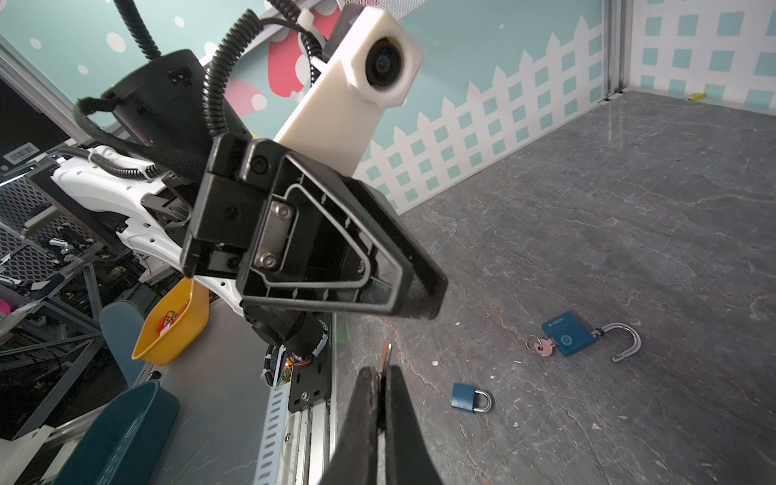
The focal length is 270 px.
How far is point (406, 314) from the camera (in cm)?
8.7
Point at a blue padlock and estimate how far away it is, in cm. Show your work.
Position in the image: (464, 391)
Opposite edges: (452, 395), (491, 403)
Size in pixels = sqrt((491 - 452)**2 + (403 - 395)**2) = 40 px
Actual size ~ 4.3 cm
Distance = focal length * actual size / size in pixels = 270 * 4.3 / 40 = 29.0 cm
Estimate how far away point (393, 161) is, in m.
0.654
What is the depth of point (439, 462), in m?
0.285
